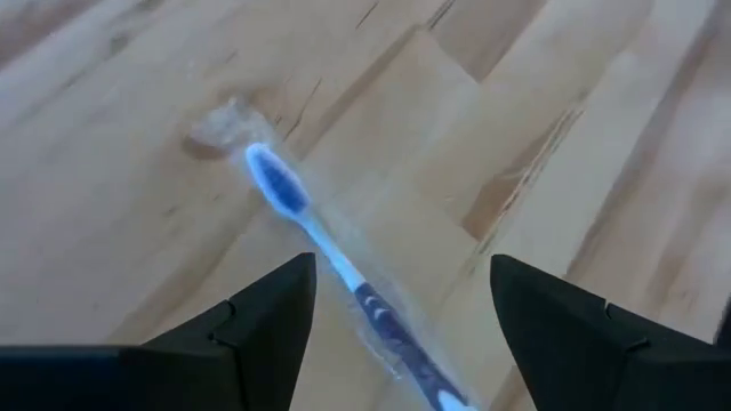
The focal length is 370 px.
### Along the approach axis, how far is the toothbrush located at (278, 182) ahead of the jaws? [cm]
Close to 4.1 cm.

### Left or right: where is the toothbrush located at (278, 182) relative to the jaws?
Easy: left.

